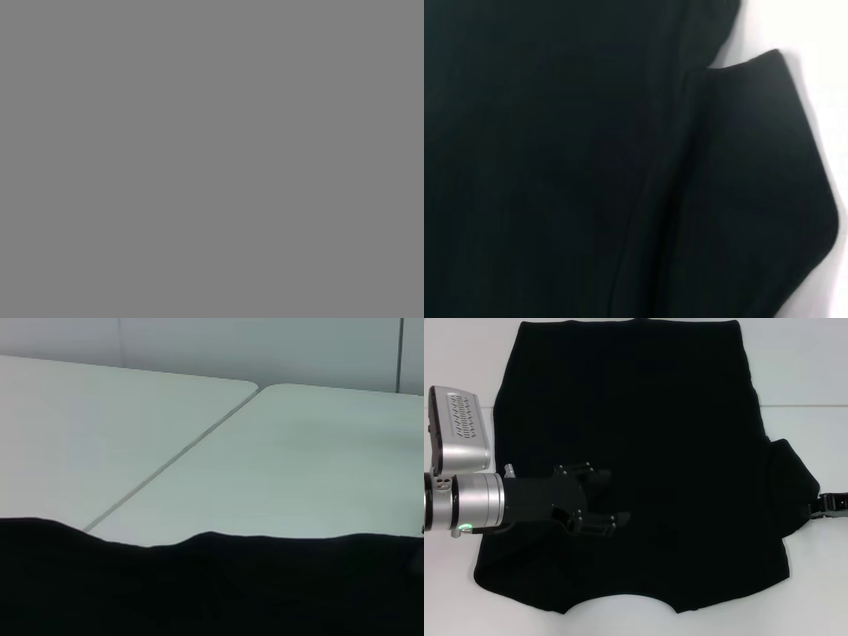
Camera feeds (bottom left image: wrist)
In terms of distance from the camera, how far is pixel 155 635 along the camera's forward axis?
0.430 metres

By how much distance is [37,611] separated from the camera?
1.505 feet

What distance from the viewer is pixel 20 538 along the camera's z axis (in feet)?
1.751

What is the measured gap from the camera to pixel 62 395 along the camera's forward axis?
2.836 feet

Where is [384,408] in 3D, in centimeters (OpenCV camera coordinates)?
(19.0, -7.6, 77.0)

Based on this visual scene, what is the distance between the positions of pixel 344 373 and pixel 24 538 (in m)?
0.458

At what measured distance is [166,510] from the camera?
0.584 m

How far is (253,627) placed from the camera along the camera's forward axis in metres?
0.427

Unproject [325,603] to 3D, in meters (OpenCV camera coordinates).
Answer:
(0.071, 0.079, 0.442)

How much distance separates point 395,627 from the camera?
416 millimetres

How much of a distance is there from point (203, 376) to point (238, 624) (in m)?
0.522

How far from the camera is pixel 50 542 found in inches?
20.79

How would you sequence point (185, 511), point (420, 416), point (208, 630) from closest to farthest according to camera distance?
point (208, 630) < point (185, 511) < point (420, 416)

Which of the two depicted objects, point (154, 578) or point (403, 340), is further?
point (403, 340)

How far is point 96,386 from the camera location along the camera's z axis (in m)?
0.891

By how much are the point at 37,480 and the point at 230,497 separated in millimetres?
181

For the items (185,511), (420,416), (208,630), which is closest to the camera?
(208,630)

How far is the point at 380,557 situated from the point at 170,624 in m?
0.150

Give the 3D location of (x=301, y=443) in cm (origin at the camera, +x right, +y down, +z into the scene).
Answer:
(8.8, -3.3, 69.5)

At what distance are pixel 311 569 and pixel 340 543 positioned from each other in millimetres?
39

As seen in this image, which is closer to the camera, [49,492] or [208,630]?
[208,630]

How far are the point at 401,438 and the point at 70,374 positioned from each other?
0.460 m

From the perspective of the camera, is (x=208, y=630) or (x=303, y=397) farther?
(x=303, y=397)
